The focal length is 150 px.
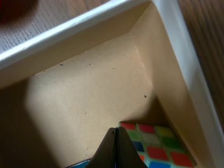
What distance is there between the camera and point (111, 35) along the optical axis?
0.124m

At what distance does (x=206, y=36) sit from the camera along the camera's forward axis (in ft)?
0.482

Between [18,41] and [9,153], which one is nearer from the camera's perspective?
[18,41]

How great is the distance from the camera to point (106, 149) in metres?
0.069

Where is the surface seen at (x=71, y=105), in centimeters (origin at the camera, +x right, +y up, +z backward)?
(-4.3, -2.3, -16.1)

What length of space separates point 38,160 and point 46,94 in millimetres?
80

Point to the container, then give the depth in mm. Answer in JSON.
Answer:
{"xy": [93, 93], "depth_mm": 158}

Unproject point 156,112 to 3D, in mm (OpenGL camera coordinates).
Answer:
(48, -31, -162)

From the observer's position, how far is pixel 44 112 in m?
0.163

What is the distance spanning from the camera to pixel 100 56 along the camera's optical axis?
15.1 cm

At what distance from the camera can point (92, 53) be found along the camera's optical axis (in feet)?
0.493

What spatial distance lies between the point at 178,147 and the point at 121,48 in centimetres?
10.5

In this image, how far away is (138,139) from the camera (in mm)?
133

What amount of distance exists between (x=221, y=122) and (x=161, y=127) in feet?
0.229

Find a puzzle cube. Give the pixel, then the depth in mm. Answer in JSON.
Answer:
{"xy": [157, 143], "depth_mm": 132}

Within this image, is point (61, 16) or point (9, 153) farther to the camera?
point (9, 153)

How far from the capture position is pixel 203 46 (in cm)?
14.9

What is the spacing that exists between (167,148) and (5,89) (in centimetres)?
16.7

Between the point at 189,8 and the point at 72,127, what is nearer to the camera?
the point at 189,8
